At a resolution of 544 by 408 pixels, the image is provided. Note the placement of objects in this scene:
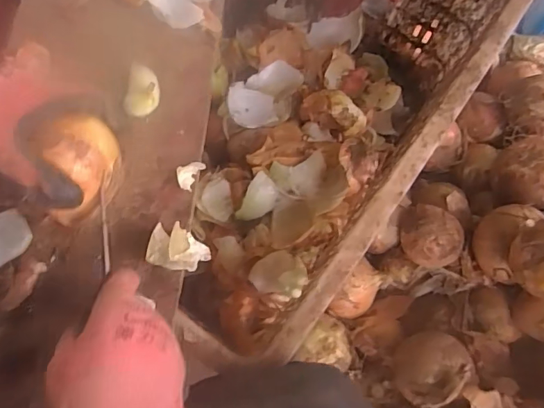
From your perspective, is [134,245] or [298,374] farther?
[134,245]

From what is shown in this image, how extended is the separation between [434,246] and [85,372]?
1.506 feet

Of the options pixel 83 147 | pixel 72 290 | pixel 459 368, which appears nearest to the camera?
pixel 83 147

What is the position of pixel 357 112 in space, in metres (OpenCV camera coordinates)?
(0.111, -0.120, 0.623)

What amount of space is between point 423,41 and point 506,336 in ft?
1.341

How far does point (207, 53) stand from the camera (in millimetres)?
444

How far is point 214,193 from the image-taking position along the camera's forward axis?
570mm

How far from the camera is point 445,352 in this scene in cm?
54.3

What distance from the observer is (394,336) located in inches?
23.79

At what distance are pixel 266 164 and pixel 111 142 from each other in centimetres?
23.7

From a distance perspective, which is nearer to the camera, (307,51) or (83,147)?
(83,147)

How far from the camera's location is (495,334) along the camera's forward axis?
0.582 m

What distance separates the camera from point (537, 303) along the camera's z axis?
1.805 ft

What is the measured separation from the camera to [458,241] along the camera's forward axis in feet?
1.942

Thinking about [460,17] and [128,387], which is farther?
[460,17]

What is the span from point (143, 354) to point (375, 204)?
24.4 centimetres

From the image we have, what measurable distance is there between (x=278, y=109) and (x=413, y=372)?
1.235 feet

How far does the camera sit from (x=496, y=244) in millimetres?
573

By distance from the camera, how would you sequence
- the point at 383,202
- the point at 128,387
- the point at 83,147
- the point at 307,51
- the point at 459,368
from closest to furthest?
the point at 128,387
the point at 83,147
the point at 383,202
the point at 459,368
the point at 307,51

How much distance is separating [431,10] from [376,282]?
361 mm

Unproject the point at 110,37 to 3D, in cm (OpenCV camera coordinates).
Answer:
(-15.5, -16.1, 44.3)

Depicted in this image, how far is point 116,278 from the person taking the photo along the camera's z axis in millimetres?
297

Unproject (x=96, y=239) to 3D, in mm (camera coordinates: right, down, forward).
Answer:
(-149, 30, 391)
